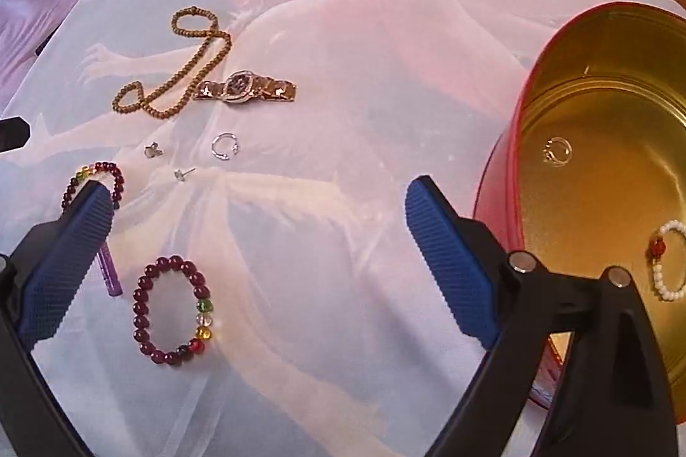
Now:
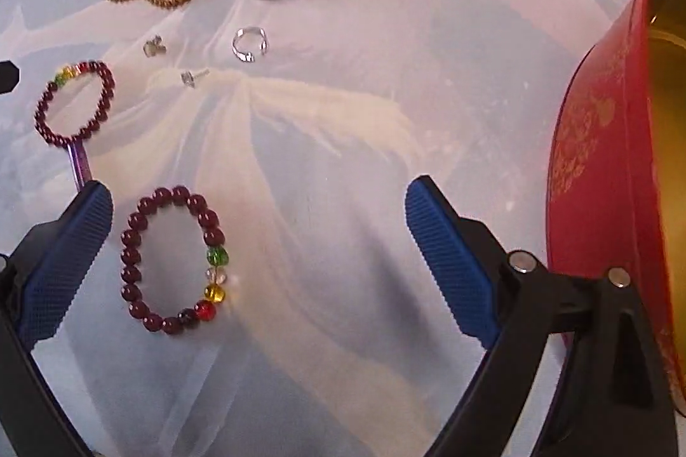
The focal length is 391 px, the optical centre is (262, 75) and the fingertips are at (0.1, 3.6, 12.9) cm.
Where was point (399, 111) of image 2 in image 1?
[340, 191]
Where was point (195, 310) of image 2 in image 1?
[189, 346]
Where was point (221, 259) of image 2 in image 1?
[208, 308]
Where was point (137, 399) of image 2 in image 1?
[147, 419]
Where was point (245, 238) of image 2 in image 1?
[225, 293]
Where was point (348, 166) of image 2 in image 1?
[301, 236]
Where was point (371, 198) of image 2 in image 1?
[320, 258]
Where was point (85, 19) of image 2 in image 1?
[97, 127]
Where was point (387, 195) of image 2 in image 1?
[332, 255]
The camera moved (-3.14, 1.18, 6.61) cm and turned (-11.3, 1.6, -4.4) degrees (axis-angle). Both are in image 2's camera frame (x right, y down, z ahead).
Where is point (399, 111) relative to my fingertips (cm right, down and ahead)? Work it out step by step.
Match in image 1: (340, 191)
Lens distortion: small
With the camera's turn undone = (340, 191) rotated by (11.3, -1.6, 4.4) degrees = (320, 115)
Shift in x = 320 − 399 = -79 px
Pixels from centre = 320 − 262 = 58 px
Depth = (focal length × move right − pixels from centre × move ahead) ÷ shift = (391 × (-3.14) − 58 × 6.61) ÷ (-79) = (-1227.74 − 383.38) ÷ (-79) = -1611.12 ÷ (-79) = 20.4 cm
Right of the camera ≈ 7.5 cm
Down from the camera ≈ 2.0 cm
From the fingertips = (right, down, depth) − fingertips = (7.5, 2.0, 20.4) − (0.1, 3.6, 12.9) = (7.4, -1.6, 7.5) cm
Between the fingers? no
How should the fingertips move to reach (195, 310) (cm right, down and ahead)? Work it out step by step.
Match in image 1: (189, 346)
Lens distortion: too large to triangulate
Depth ≈ 16.0 cm
Right of the camera ≈ -3.2 cm
Down from the camera ≈ 11.3 cm
From the fingertips = (right, down, depth) − fingertips = (-3.2, 11.3, 16.0) − (0.1, 3.6, 12.9) = (-3.3, 7.7, 3.1) cm
Between the fingers? no
